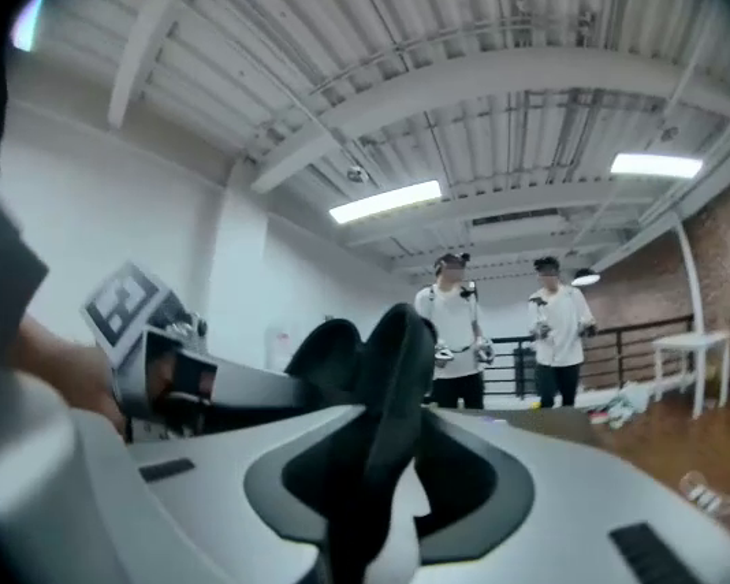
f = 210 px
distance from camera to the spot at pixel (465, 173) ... 2.16 m.
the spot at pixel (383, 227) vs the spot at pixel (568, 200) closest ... The spot at pixel (568, 200).
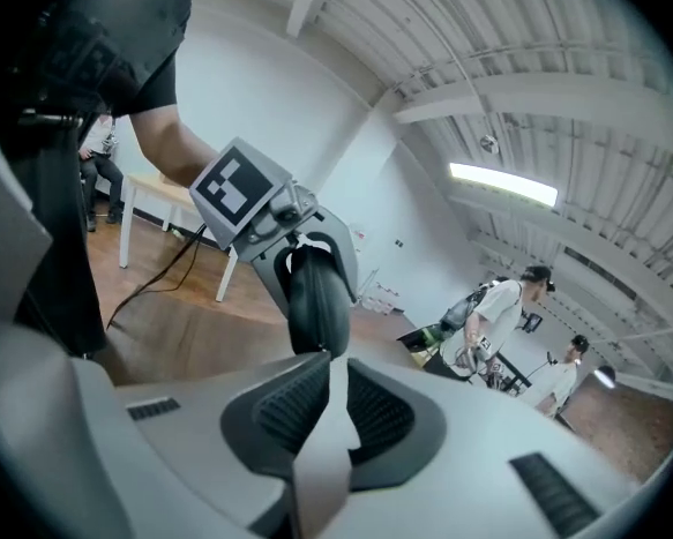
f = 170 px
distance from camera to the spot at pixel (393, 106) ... 1.66 m.
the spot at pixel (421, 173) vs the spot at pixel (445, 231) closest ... The spot at pixel (421, 173).
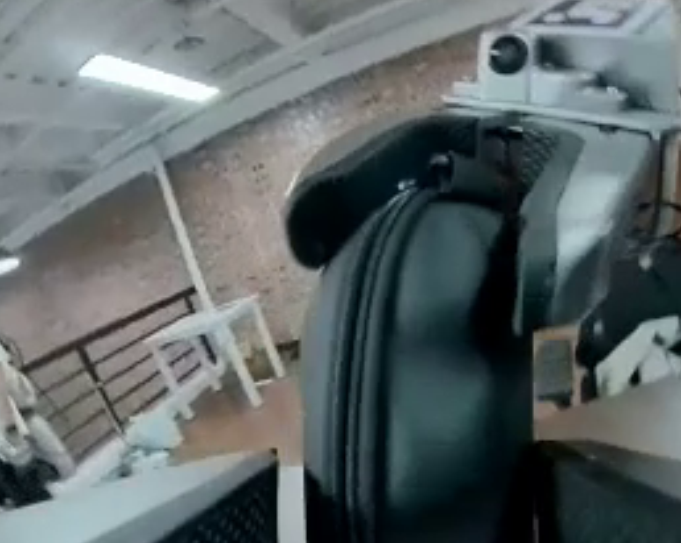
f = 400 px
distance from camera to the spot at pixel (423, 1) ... 2.89 m.
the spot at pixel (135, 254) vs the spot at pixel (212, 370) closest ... The spot at pixel (212, 370).
